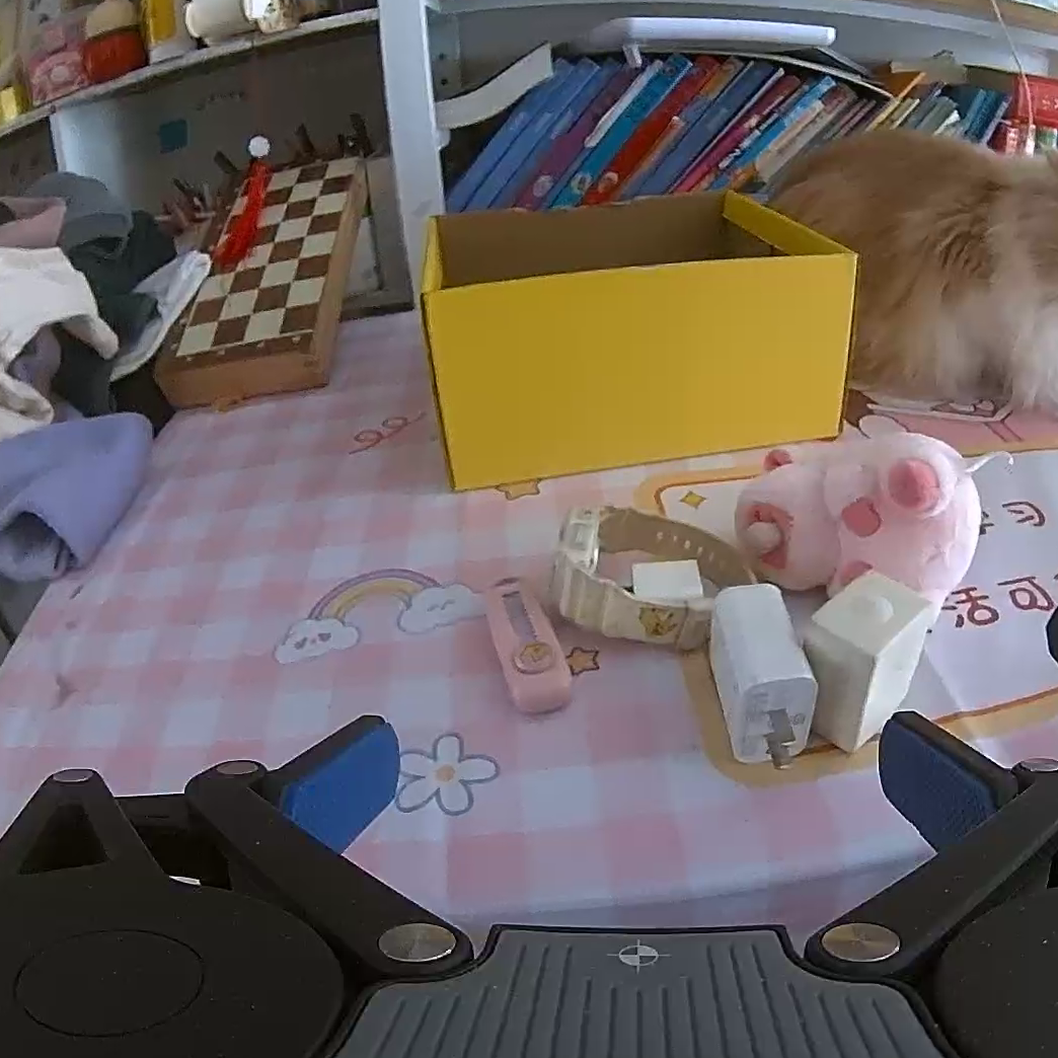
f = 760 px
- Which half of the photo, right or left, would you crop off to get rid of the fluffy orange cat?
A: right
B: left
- A
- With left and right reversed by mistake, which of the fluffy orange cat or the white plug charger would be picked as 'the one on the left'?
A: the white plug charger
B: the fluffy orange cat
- B
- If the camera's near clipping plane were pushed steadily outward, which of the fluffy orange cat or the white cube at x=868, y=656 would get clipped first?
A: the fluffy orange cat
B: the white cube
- B
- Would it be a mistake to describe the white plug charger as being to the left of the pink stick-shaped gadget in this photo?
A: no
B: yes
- B
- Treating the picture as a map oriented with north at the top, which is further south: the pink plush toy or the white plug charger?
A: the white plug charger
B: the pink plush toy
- A
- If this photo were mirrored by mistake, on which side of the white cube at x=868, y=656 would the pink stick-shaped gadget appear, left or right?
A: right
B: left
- A
